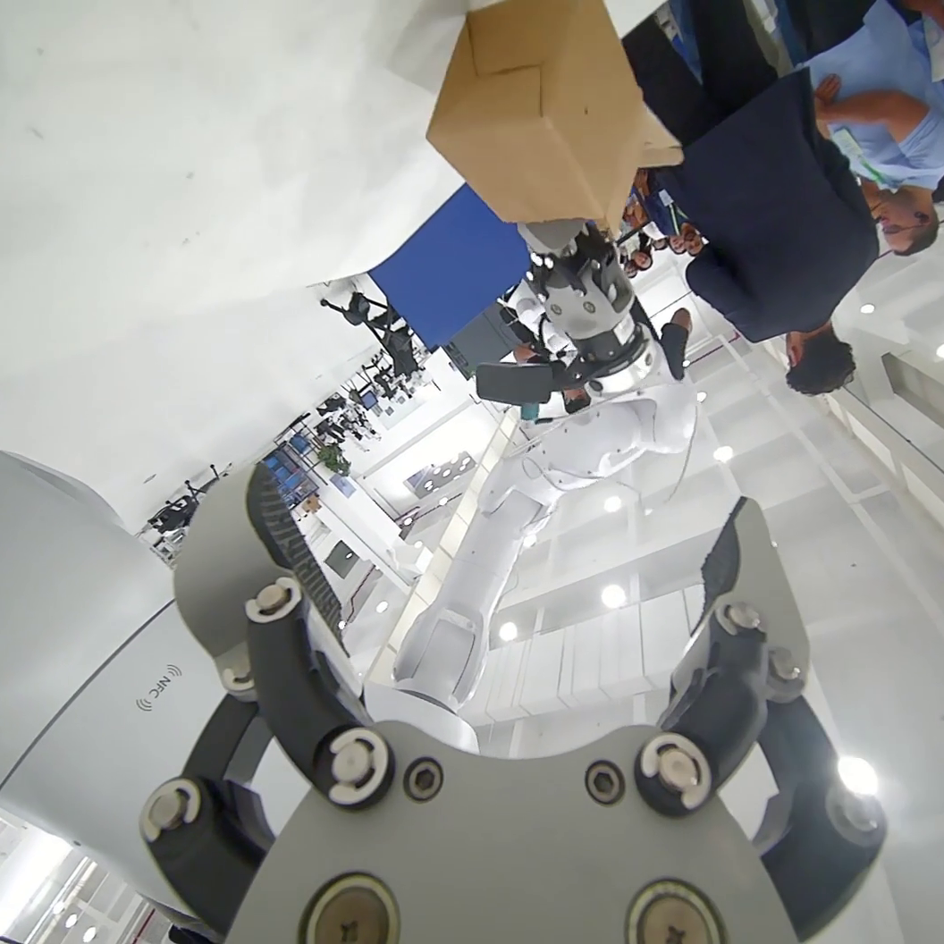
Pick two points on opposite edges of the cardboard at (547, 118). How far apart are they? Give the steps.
Physical size ≈ 11.8 cm
Opposite edges: (455, 167), (631, 75)
Size in pixels = √((631 - 455)² + (167 - 75)²) = 199 px
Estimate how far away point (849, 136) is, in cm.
147.0
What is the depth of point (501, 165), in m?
0.236
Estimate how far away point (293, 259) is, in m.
0.368
